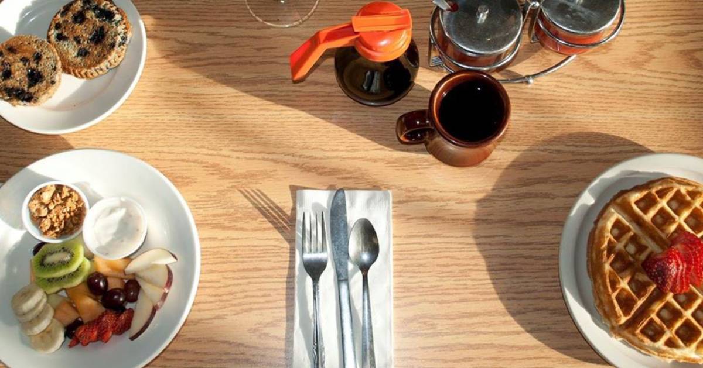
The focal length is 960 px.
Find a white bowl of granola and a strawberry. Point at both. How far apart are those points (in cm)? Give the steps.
White bowl of granola: pixel (55, 211), depth ≈ 101.0 cm
Strawberry: pixel (664, 270), depth ≈ 94.4 cm
Difference across the image ≈ 62.3 cm
Depth difference = 101.0 - 94.4 = 6.6 cm
Straight-line distance = sqrt(difference across the image^2 + depth difference^2) = sqrt(62.3^2 + 6.6^2) = 62.6 cm
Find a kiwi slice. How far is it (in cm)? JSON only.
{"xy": [65, 279], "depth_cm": 99.5}
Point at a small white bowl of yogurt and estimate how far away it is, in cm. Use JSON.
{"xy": [115, 227], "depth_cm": 102.3}
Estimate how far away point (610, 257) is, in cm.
97.2
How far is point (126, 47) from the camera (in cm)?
106.0
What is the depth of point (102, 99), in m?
1.060
